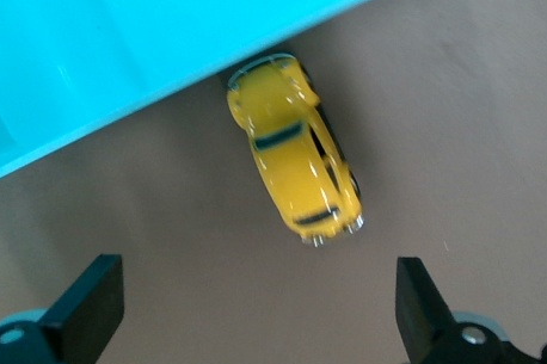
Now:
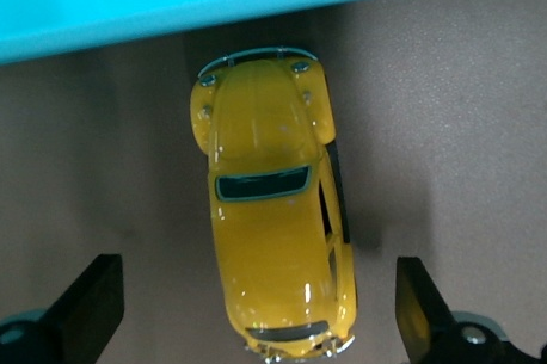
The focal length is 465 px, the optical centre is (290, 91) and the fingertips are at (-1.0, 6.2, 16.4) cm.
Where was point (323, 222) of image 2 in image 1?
[317, 149]
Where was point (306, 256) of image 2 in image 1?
[313, 171]
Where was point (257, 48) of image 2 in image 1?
[257, 59]
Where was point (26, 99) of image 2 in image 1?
[139, 131]
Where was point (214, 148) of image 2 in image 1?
[249, 126]
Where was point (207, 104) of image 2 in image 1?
[237, 101]
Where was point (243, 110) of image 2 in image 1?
[257, 99]
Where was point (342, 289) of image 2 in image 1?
[342, 186]
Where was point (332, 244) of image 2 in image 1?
[327, 160]
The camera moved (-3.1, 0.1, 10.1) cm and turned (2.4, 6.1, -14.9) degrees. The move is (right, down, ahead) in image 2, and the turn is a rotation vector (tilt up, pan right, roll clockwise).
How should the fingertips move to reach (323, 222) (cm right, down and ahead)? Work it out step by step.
Same point in image 1: (317, 149)
Lens distortion: small
Corrected for the turn = (317, 149) rotated by (-2.4, -6.1, 14.9) degrees = (250, 167)
Parallax in x = 250 - 323 = -73 px
Pixels from centre = 250 - 290 = -40 px
Depth = (focal length * move right - pixels from centre * move ahead) / parallax = (465 * (-3.1) - (-40) * 10.1) / (-73) = (-1441.5 - (-404)) / (-73) = -1037.5 / (-73) = 14.2 cm
Right of the camera = (x - centre x) * depth / focal length = (323 - 290) * 14.2 / 465 = 1.0 cm
Down from the camera = (y - centre y) * depth / focal length = (222 - 91) * 14.2 / 465 = 4.0 cm
Offset = (right, down, depth) - fingertips = (1.0, 4.0, 14.2) - (-1.0, 6.2, 16.4) = (2.0, -2.2, -2.2) cm
Between the fingers? no
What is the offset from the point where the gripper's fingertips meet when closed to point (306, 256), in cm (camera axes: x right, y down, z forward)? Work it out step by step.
Same point in image 1: (313, 171)
Lens distortion: small
Corrected for the turn = (313, 171) rotated by (-2.4, -6.1, 14.9) degrees = (240, 188)
Parallax in y = 188 - 256 = -68 px
Pixels from centre = 188 - 91 = 97 px
Depth = (focal length * move down - pixels from centre * move ahead) / parallax = (465 * 0.1 - 97 * 10.1) / (-68) = (46.5 - 979.7) / (-68) = -933.2 / (-68) = 13.7 cm
Right of the camera = (x - centre x) * depth / focal length = (306 - 290) * 13.7 / 465 = 0.5 cm
Down from the camera = (y - centre y) * depth / focal length = (256 - 91) * 13.7 / 465 = 4.9 cm
Offset = (right, down, depth) - fingertips = (0.5, 4.9, 13.7) - (-1.0, 6.2, 16.4) = (1.5, -1.3, -2.7) cm
Between the fingers? maybe
